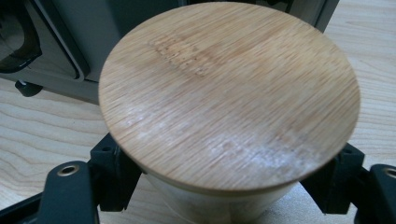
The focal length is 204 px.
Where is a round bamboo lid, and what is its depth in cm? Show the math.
Position in the image: (229, 93)
Endpoints: (100, 98), (359, 98)
Apparent span = 359 - 100 = 259 px
Physical span ≈ 5.4 cm
Distance from the camera = focal length * physical span / apparent span = 204 * 5.4 / 259 = 4.3 cm
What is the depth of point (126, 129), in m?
0.039
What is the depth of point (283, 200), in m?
0.116
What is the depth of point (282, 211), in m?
0.112
